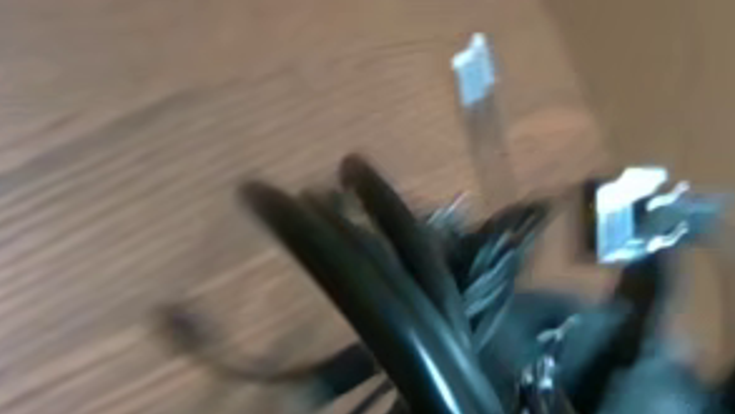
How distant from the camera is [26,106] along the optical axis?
472mm

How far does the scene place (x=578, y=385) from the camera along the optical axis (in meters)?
0.35

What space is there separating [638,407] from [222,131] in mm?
340

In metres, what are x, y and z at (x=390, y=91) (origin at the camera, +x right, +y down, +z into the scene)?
(0.021, -0.102, 0.719)

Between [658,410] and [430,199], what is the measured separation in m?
0.39

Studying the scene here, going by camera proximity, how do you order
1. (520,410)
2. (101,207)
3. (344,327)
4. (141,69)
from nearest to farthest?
(520,410) < (101,207) < (141,69) < (344,327)

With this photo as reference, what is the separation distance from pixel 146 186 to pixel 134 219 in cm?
2.3

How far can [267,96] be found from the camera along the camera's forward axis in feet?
2.00

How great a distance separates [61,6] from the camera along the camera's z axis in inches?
19.91

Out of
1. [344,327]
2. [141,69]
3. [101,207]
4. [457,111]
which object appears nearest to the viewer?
[101,207]

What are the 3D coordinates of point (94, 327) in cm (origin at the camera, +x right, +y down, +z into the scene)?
(-14.0, 6.2, 46.3)

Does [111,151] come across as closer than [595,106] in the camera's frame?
Yes

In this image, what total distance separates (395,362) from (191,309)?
43.7 cm

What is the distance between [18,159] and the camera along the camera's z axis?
1.511ft

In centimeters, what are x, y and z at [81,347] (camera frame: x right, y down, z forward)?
(-14.4, 7.1, 45.5)

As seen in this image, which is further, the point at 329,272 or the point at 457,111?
the point at 457,111

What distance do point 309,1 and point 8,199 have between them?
0.31m

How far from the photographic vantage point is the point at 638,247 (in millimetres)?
361

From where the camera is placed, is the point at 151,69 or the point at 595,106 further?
the point at 595,106

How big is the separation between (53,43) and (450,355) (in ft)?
1.52

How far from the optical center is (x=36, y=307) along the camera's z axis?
444 millimetres

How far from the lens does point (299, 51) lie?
649 mm

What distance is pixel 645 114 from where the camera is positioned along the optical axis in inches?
39.12
